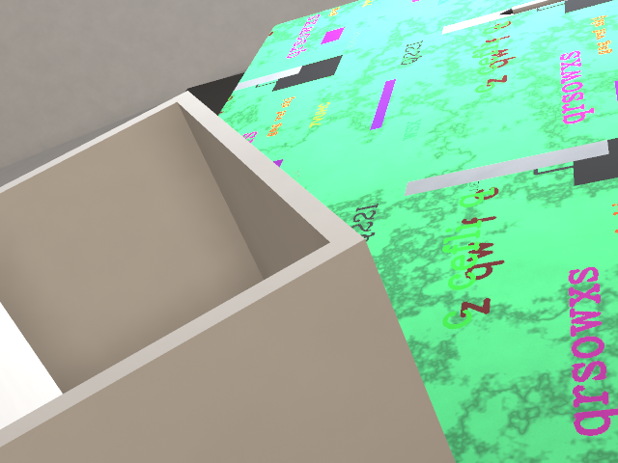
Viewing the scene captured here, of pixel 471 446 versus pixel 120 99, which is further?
pixel 120 99

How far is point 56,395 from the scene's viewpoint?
0.643 m

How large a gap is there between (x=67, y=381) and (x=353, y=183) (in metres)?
0.302

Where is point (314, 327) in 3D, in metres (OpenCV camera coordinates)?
(0.002, 0.042, 0.388)

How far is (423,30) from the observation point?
1062 mm

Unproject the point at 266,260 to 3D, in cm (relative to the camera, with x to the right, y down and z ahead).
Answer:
(-3.0, 2.1, 62.5)

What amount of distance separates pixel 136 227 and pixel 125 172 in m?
0.043

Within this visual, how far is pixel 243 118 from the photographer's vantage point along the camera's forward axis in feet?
3.405

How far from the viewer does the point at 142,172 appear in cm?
63.6

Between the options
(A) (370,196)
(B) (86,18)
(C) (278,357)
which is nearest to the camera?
(C) (278,357)

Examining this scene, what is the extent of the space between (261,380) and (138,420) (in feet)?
0.179

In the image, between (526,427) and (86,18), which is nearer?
(526,427)

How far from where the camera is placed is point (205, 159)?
2.133 feet

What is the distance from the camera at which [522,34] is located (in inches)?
37.12

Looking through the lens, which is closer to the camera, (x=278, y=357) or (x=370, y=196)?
(x=278, y=357)

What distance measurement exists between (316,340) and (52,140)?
12.515 feet

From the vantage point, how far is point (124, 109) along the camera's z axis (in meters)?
3.962

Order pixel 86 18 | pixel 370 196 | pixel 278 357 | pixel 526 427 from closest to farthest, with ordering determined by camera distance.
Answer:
pixel 278 357 → pixel 526 427 → pixel 370 196 → pixel 86 18

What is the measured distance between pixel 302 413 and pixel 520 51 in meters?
0.613

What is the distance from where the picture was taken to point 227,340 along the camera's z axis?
1.225ft

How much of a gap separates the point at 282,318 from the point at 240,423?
0.052 meters

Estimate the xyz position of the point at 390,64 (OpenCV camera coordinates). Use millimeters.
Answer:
(93, -191, 1010)

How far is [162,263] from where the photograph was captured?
0.667 m
